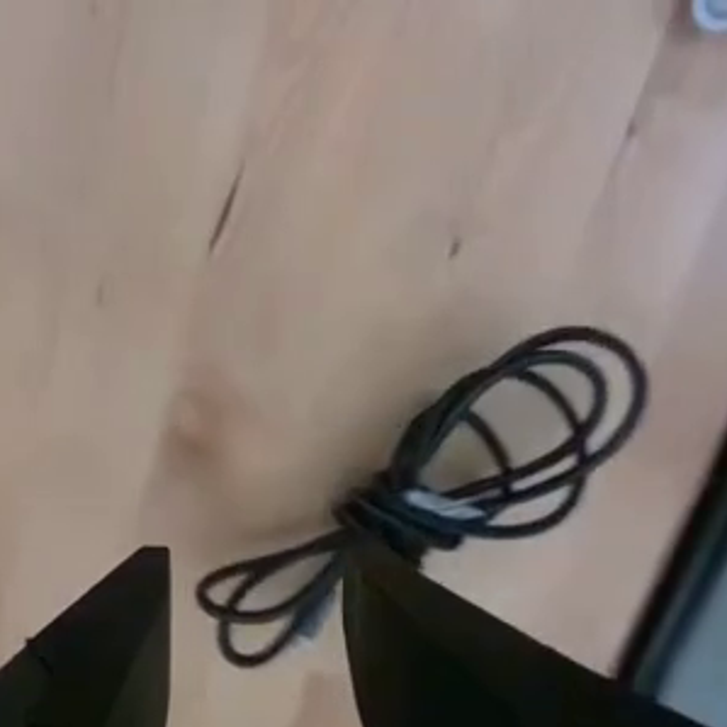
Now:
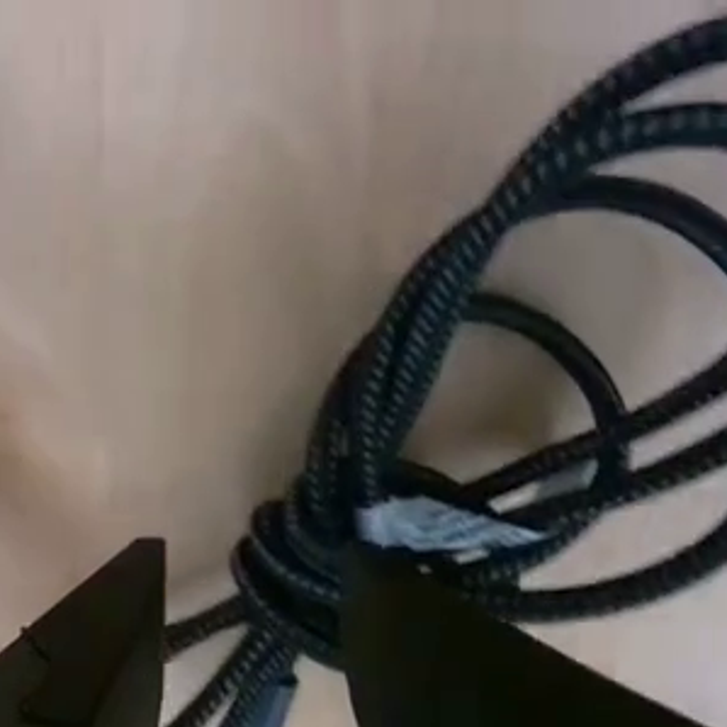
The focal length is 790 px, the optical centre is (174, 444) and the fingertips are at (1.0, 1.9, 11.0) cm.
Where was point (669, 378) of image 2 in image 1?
[534, 455]
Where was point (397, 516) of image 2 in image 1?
[421, 498]
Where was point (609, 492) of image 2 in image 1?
[506, 498]
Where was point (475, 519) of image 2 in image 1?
[453, 503]
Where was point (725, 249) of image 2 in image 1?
[562, 407]
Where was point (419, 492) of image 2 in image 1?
[435, 489]
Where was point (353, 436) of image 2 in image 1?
[416, 457]
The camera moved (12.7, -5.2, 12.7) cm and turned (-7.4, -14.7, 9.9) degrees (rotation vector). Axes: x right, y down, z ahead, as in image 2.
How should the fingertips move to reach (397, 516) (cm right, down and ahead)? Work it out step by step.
Match in image 1: (421, 498)
Lens distortion: small
With the camera's turn undone = (421, 498) rotated by (7.4, 14.7, -9.9) degrees = (667, 328)
Disparity in x = 667 − 397 = 270 px
Pixels from centre = 667 − 174 = 493 px
Depth = (focal length × move right − pixels from centre × move ahead) / disparity = (790 × 12.7 − 493 × 12.7) / 270 = (10033 − 6261.1) / 270 = 3771.9 / 270 = 14.0 cm
Right of the camera = (x − centre x) × depth / focal length = (397 − 174) × 14.0 / 790 = 4.0 cm
Down from the camera = (y − centre y) × depth / focal length = (516 − 444) × 14.0 / 790 = 1.3 cm
Offset = (right, down, depth) − fingertips = (4.0, 1.3, 14.0) − (1.0, 1.9, 11.0) = (3.0, -0.6, 3.0) cm
Between the fingers? no
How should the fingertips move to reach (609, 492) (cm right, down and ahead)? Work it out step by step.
Match in image 1: (506, 498)
Lens distortion: small
With the camera's turn undone = (506, 498) rotated by (7.4, 14.7, -9.9) degrees = (777, 309)
Disparity in y = 309 − 492 = -183 px
Pixels from centre = 309 − 444 = -135 px
Depth = (focal length × move down − pixels from centre × move ahead) / disparity = (790 × (-5.2) − (-135) × 12.7) / (-183) = (-4108 − (-1714.5)) / (-183) = -2393.5 / (-183) = 13.1 cm
Right of the camera = (x − centre x) × depth / focal length = (609 − 174) × 13.1 / 790 = 7.2 cm
Down from the camera = (y − centre y) × depth / focal length = (492 − 444) × 13.1 / 790 = 0.8 cm
Offset = (right, down, depth) − fingertips = (7.2, 0.8, 13.1) − (1.0, 1.9, 11.0) = (6.2, -1.1, 2.1) cm
Between the fingers? no
